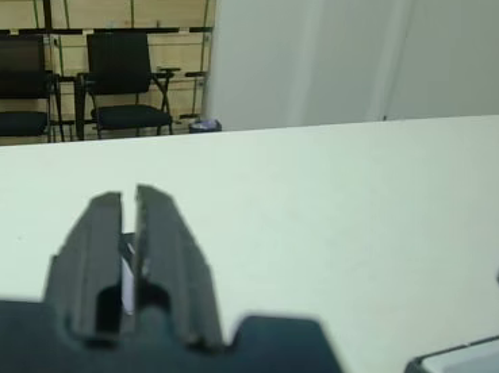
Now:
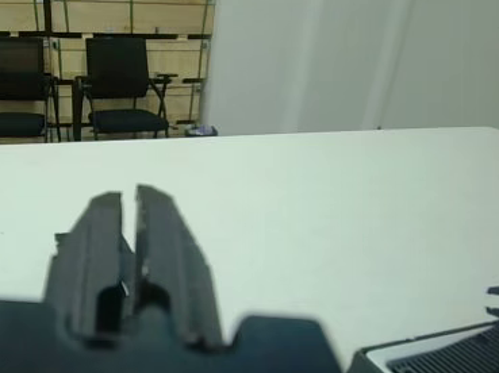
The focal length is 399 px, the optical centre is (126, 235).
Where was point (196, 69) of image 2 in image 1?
[199, 62]
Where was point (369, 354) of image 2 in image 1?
[426, 363]
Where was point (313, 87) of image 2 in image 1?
[317, 77]
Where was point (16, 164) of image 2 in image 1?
[28, 165]
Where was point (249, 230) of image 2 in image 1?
[274, 229]
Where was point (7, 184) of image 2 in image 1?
[20, 187]
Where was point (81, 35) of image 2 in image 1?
[82, 31]
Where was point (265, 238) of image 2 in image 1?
[292, 238]
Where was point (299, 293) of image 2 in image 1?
[334, 296]
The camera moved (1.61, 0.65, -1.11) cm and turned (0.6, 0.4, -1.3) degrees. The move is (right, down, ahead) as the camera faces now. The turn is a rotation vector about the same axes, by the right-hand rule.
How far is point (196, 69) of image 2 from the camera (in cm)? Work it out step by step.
In image 1: (199, 62)
Lens distortion: small
With the camera's turn undone = (199, 62) rotated by (-0.6, -0.4, 1.3) degrees = (200, 69)
Disparity in x = 200 - 196 = 4 px, too small to triangulate
Depth ~ 269.0 cm
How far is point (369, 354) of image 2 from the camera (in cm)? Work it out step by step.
In image 1: (426, 363)
Lens distortion: small
With the camera's turn undone = (426, 363) rotated by (-0.6, -0.4, 1.3) degrees = (420, 374)
Disparity in x = 420 - 369 = 51 px
Pixels from centre = 420 - 126 = 294 px
Depth = (focal length * move right - pixels from centre * move ahead) / disparity = (399 * 1.61 - 294 * (-1.11)) / 51 = (642.39 - (-326.34)) / 51 = 968.73 / 51 = 19.0 cm
